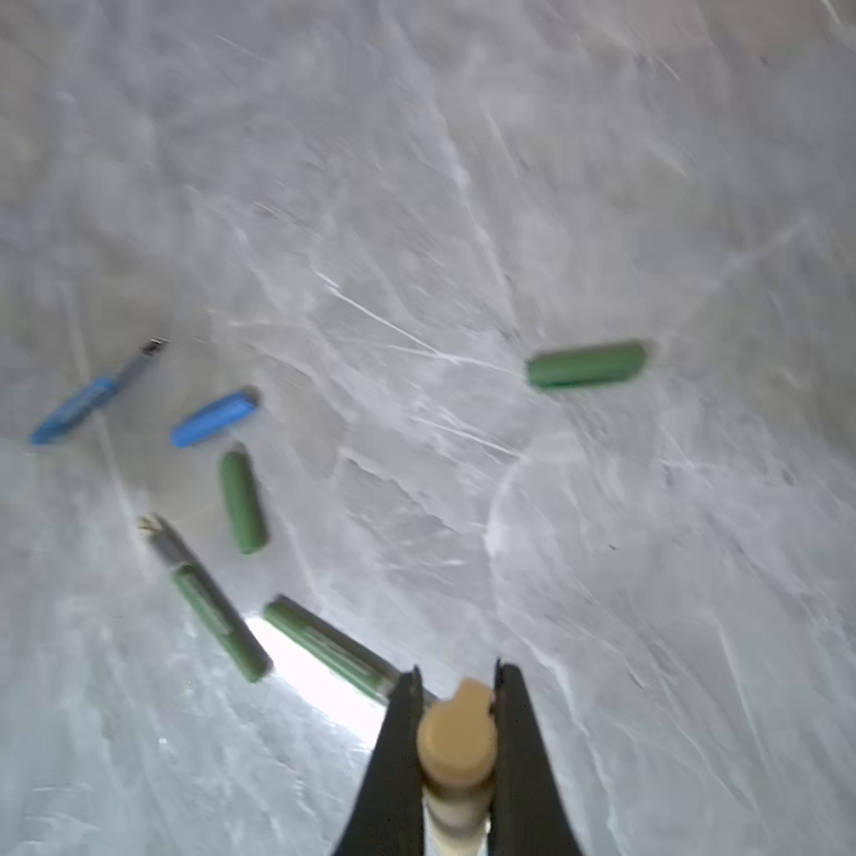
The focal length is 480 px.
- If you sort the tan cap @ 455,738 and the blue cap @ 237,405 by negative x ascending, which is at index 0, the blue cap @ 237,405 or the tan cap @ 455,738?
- the tan cap
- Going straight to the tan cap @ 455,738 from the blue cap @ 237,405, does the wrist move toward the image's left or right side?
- right
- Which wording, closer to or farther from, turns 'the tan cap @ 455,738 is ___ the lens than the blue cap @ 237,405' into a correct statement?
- closer to
